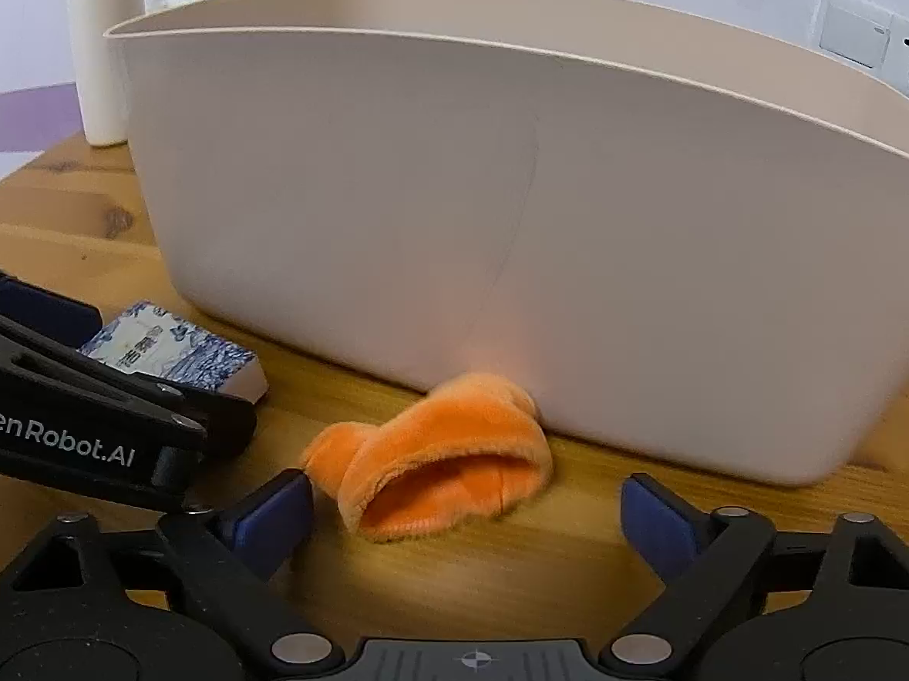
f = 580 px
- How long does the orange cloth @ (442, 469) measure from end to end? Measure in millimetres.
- 56 millimetres.
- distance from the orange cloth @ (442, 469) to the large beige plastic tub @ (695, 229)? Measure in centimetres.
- Looks like 9.0 centimetres.
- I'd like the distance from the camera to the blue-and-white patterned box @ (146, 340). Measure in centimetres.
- Somewhere near 17.9 centimetres.
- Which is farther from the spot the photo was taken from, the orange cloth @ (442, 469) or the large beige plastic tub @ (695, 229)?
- I'd go with the orange cloth.
